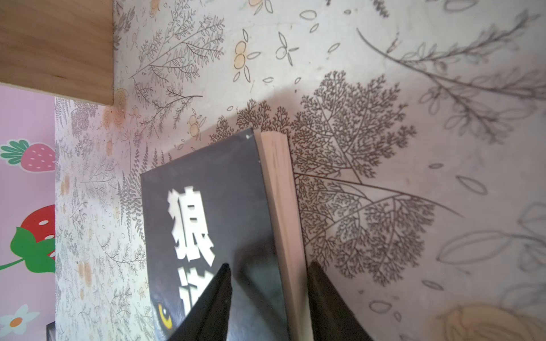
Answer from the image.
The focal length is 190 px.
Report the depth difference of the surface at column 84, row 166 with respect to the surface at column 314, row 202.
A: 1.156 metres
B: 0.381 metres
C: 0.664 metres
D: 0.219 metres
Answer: D
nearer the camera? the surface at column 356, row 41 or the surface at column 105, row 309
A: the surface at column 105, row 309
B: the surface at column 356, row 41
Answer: B
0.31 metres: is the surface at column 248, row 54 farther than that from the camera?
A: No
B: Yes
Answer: A
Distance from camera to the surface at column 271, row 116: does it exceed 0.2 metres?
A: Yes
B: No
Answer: B
